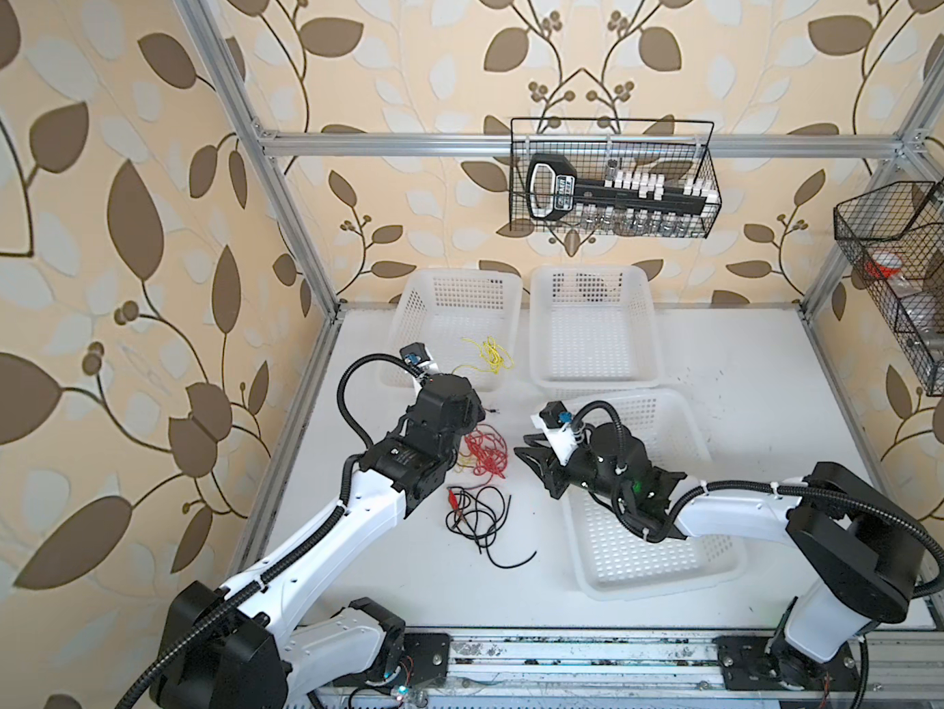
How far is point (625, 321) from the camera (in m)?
1.181
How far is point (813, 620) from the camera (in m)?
0.583
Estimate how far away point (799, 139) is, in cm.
92.2
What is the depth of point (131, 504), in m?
0.676
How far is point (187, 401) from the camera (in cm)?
78.2
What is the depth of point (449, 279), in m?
1.163
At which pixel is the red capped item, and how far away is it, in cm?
(884, 265), 81.8 cm
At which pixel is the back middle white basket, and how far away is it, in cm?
(592, 329), 118.4 cm
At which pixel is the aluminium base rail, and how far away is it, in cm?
(452, 677), 74.0 cm
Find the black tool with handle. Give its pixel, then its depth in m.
(554, 191), 0.856 m
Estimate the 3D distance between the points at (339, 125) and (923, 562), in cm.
105.9
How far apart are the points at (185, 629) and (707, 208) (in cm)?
86.1
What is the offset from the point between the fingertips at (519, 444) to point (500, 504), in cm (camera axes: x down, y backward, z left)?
11.7, -6.2, 3.6
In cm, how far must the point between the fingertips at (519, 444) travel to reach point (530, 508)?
15.2
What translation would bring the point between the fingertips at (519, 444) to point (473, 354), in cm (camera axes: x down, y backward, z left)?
-14.6, -1.8, 7.8
